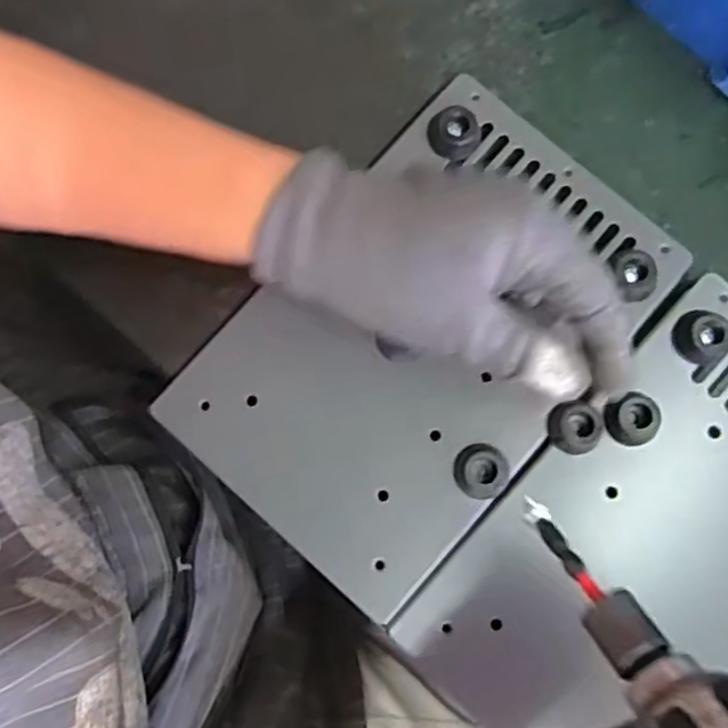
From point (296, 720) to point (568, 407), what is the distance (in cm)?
27.7

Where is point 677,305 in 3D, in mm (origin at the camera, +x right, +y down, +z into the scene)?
(151, -28, 365)

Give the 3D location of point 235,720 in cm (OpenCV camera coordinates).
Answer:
(-7.9, 21.8, 46.4)

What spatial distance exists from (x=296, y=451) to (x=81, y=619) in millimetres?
116

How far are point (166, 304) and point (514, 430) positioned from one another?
0.598ft

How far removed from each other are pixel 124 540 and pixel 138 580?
0.023 metres

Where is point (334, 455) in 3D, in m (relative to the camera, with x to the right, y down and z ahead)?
(-0.014, 0.043, 0.357)

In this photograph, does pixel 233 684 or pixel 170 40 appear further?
pixel 233 684

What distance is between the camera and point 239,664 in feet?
1.564

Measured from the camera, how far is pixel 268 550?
543 millimetres

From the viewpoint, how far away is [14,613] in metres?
0.260

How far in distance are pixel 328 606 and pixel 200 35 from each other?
37.1 centimetres

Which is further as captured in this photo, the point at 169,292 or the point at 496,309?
the point at 169,292

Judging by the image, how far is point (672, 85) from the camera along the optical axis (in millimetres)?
393

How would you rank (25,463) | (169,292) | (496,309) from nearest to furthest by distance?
1. (496,309)
2. (25,463)
3. (169,292)

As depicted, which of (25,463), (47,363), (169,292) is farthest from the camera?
(47,363)

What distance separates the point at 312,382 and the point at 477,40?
0.204 m

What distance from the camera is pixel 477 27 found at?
0.404 m

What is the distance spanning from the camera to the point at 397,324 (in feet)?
0.921

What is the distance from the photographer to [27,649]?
24.8 centimetres

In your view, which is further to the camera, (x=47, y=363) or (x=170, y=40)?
(x=47, y=363)

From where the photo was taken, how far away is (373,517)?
13.82 inches

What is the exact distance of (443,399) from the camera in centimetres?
35.7
